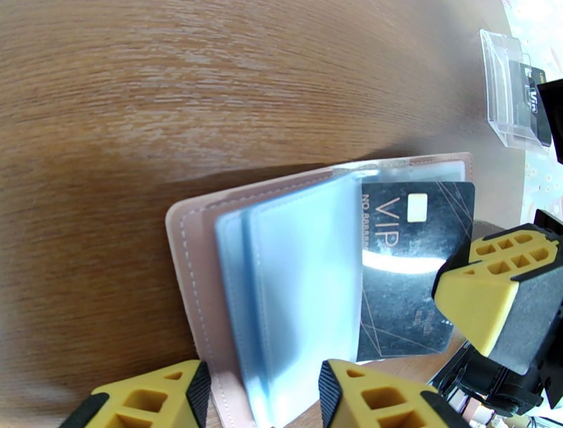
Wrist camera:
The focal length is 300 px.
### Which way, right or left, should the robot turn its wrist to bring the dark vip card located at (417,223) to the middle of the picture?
Right.

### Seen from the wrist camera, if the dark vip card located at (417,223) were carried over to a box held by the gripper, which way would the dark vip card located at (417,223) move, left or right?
Left.

